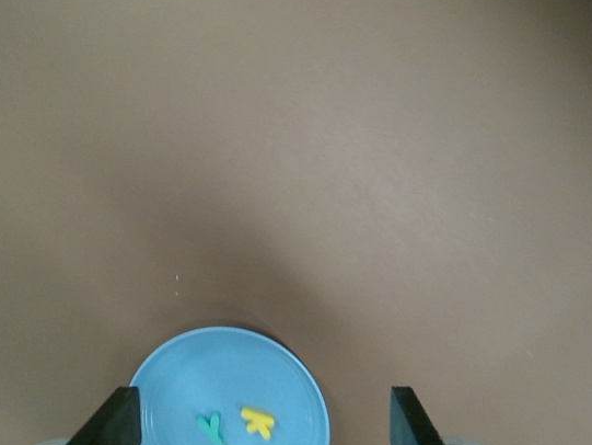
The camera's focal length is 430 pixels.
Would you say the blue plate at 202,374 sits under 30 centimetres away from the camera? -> no
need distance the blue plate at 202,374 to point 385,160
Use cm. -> ~26.9 centimetres
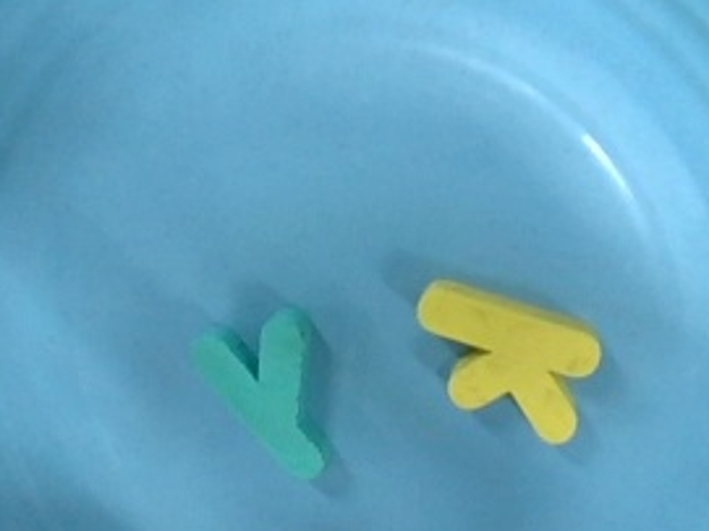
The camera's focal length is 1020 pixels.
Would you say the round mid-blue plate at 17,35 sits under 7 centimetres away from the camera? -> no
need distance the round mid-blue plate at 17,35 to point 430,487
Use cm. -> ~11.4 centimetres
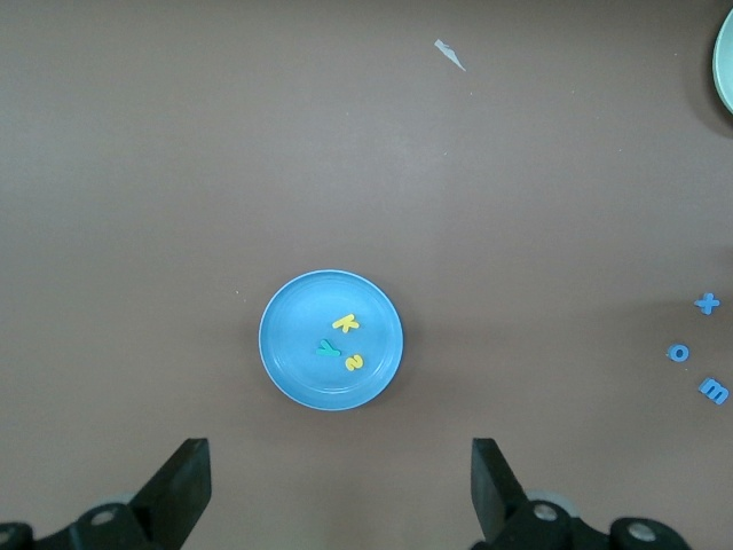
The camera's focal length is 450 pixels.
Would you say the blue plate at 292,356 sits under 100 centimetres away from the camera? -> yes
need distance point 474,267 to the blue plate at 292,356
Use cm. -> ~28.4 centimetres
